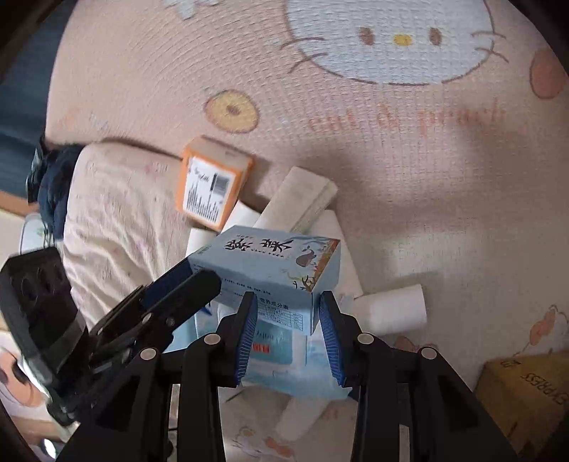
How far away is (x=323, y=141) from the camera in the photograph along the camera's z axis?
211mm

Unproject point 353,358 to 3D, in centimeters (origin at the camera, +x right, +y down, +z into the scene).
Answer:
(2.4, 4.4, 6.7)

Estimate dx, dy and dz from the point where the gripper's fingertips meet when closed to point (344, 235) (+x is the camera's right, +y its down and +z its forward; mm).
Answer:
(67, -40, 118)

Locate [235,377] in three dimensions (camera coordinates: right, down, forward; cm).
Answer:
(-1.7, 4.8, 6.3)

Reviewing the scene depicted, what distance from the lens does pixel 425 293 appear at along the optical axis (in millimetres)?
189

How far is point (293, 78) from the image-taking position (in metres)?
0.15

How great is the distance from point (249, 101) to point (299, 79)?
5.1cm

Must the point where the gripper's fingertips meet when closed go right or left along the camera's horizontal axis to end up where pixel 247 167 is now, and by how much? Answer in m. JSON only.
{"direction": "left", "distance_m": 0.044}

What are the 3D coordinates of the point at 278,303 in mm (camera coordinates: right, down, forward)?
(-4, 38, 123)

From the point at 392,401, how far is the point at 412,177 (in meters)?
0.23

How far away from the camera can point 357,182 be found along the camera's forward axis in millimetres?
237

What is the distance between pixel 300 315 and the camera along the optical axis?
0.12 m

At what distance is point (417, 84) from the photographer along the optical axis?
0.14 metres

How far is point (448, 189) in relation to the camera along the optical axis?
19.2cm

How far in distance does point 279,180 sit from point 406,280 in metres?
0.18

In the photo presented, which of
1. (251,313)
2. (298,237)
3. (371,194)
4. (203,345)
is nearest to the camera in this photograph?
(203,345)

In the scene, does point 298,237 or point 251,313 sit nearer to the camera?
point 251,313

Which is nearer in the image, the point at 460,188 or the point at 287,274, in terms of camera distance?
the point at 287,274

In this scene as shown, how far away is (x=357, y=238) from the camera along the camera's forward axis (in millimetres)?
239

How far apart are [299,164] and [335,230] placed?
0.09 meters

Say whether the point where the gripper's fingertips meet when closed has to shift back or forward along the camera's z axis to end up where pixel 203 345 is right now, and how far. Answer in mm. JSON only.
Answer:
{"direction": "back", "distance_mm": 57}

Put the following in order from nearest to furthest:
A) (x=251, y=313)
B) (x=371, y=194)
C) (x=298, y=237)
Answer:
(x=251, y=313)
(x=298, y=237)
(x=371, y=194)

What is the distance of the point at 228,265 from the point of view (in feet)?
0.45

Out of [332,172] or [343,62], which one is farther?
[332,172]

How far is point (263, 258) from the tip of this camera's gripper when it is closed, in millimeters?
29

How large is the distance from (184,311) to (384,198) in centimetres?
22.4

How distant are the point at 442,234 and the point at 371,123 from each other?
0.14 m
